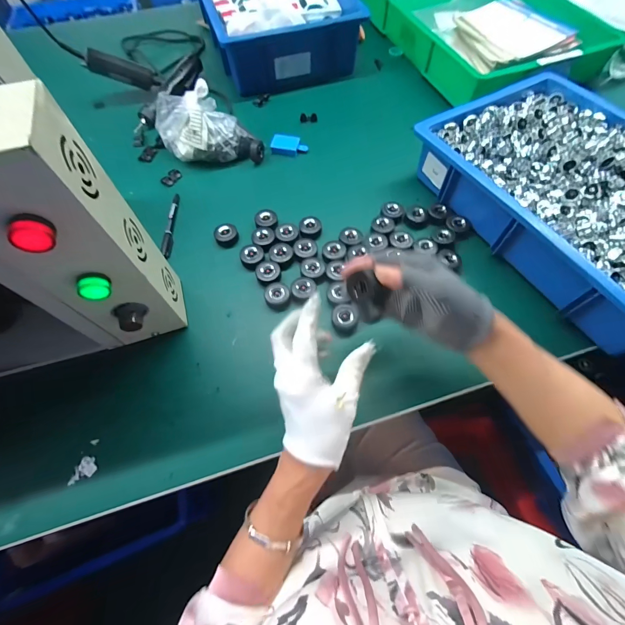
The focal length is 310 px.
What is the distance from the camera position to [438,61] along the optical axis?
65.6 cm

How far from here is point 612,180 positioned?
460 mm

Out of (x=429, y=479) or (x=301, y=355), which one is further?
(x=429, y=479)

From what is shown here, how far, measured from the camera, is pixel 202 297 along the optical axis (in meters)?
0.469

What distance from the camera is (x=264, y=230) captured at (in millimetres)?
502

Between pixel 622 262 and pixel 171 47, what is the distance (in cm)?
99.7

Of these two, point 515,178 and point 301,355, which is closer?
point 301,355

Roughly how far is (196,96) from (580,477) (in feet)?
2.442

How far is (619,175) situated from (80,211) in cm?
67.2

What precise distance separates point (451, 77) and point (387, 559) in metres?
0.818

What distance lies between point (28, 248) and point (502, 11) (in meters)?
0.939

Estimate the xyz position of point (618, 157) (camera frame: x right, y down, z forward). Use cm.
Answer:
(44.2, -22.3, 45.4)

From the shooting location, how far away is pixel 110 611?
76.2cm

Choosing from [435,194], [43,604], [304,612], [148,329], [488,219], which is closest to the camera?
[304,612]

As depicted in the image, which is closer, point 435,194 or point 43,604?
point 435,194

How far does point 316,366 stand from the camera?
0.982ft

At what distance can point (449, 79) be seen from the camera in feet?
2.120

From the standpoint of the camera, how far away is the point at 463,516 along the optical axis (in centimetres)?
32.9

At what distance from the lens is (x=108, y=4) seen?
1.534 meters

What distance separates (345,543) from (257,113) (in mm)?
761

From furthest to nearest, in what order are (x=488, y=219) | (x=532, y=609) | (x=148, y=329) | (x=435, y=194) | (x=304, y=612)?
(x=435, y=194), (x=488, y=219), (x=148, y=329), (x=304, y=612), (x=532, y=609)

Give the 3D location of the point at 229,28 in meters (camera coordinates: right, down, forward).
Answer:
(-0.159, -0.539, 0.598)

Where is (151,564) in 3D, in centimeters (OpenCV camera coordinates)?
(-44.1, 69.4, 86.5)
